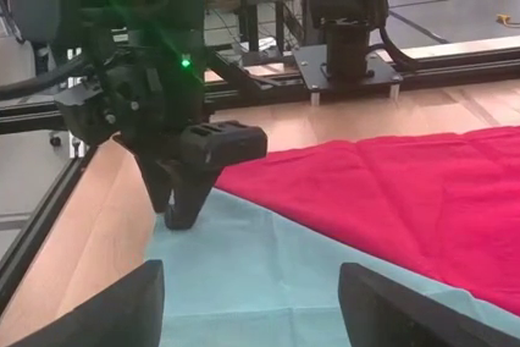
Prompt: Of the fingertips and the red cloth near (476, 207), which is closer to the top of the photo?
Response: the red cloth near (476, 207)

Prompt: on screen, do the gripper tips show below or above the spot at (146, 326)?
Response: above

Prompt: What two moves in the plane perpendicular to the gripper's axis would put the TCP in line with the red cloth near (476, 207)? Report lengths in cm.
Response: right: 20 cm, down: 5 cm

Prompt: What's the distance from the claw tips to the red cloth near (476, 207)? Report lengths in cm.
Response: 30 cm

